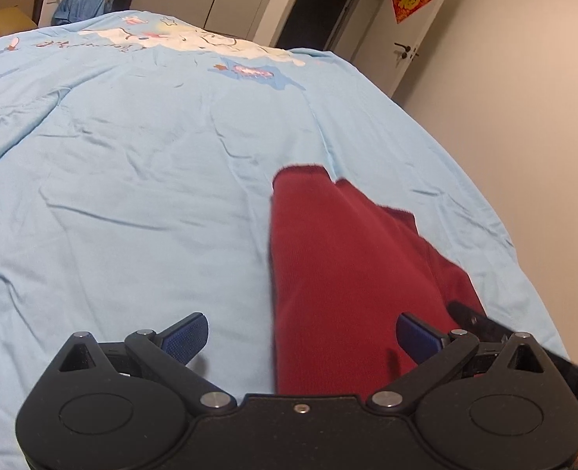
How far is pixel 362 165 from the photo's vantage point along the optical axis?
447mm

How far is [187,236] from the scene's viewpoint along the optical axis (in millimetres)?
225

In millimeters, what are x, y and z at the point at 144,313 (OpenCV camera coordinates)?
(-93, 49, 167)

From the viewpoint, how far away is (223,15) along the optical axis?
2047mm

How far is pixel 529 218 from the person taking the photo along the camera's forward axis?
3.847 feet

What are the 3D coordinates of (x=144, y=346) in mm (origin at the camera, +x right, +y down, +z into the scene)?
(-48, 36, 83)

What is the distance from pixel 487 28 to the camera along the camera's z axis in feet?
4.570

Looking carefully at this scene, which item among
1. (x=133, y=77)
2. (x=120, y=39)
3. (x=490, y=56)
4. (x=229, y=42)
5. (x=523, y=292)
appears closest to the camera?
(x=523, y=292)

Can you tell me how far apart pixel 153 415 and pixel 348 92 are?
90.9 cm

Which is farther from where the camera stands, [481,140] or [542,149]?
[481,140]

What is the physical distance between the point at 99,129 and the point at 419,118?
2404 millimetres

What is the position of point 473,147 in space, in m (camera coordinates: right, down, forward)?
(1.197, -0.592, 1.596)

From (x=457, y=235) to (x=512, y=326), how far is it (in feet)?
0.542

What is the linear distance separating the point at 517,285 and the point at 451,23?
2.566 meters

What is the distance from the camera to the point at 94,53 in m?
0.495

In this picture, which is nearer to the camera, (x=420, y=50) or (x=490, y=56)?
(x=490, y=56)

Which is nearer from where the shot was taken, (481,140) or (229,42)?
(229,42)

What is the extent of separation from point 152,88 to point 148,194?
0.924 ft

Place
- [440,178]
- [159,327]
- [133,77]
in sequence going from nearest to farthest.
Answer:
[159,327] → [133,77] → [440,178]

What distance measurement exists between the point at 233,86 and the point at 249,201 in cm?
36.9

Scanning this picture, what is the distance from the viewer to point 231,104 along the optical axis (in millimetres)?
447

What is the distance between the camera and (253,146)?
0.360 m

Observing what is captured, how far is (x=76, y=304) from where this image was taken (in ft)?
0.490
